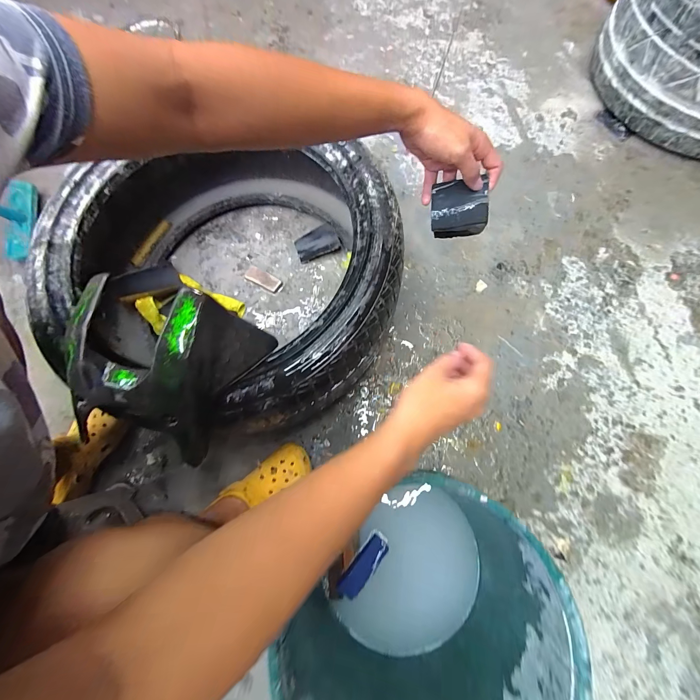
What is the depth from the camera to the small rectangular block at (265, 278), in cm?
77.3
